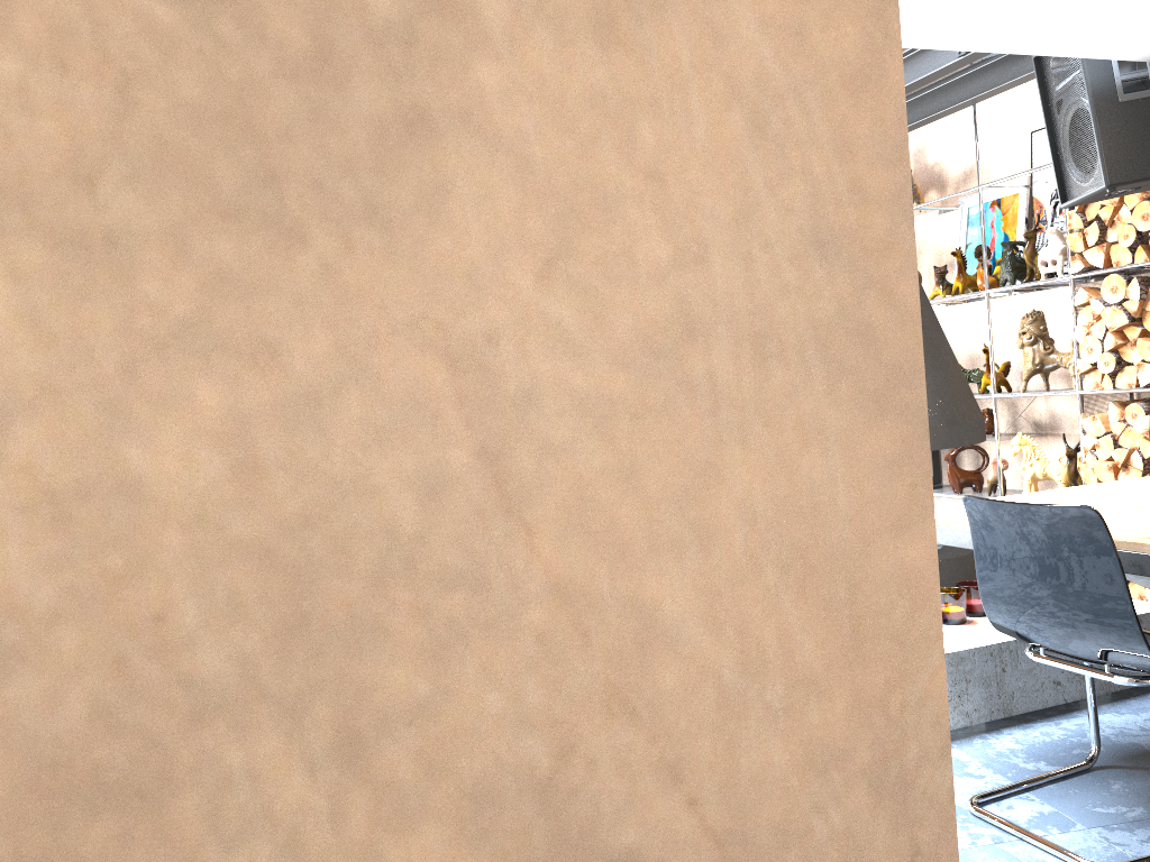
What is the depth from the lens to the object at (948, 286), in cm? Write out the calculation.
Edges: (933, 288), (975, 287)
Physical span parallel to the image plane ≈ 24.6 cm
Span in the image = √((975 − 933)² + (288 − 287)²) = 42 px
Focal length ≈ 1000 px
Depth = focal length × physical span / span in the image = 1000 × 24.6 / 42 = 585.7 cm
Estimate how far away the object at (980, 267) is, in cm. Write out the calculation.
Edges: (981, 243), (984, 289)
Physical span parallel to the image plane ≈ 25.8 cm
Span in the image = √((984 − 981)² + (289 − 243)²) = 46 px
Depth = focal length × physical span / span in the image = 1000 × 25.8 / 46 = 560.9 cm
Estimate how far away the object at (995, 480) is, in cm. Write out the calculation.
Edges: (1002, 459), (996, 495)
Physical span parallel to the image plane ≈ 20.8 cm
Span in the image = √((1002 − 996)² + (495 − 459)²) = 36 px
Depth = focal length × physical span / span in the image = 1000 × 20.8 / 36 = 577.8 cm
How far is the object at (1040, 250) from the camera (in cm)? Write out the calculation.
Edges: (1039, 223), (1039, 278)
Physical span parallel to the image plane ≈ 29.0 cm
Span in the image = 278 − 223 = 55 px
Depth = focal length × physical span / span in the image = 1000 × 29.0 / 55 = 527.3 cm
